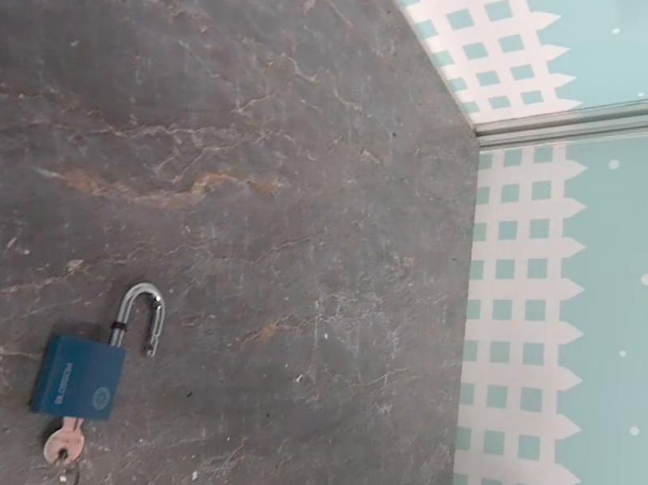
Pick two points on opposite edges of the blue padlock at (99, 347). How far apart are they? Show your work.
Physical size ≈ 7.8 cm
Opposite edges: (52, 414), (147, 283)
Size in pixels = √((147 - 52)² + (414 - 283)²) = 162 px
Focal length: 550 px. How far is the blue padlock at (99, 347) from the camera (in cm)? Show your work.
Distance from the camera = focal length × physical size / size in pixels = 550 × 7.8 / 162 = 26.5 cm
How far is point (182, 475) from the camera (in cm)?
33.3
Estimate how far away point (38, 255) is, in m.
0.261
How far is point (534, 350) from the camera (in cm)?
78.7
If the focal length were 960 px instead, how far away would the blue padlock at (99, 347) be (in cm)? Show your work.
Distance from the camera = focal length × physical size / size in pixels = 960 × 7.8 / 162 = 46.2 cm
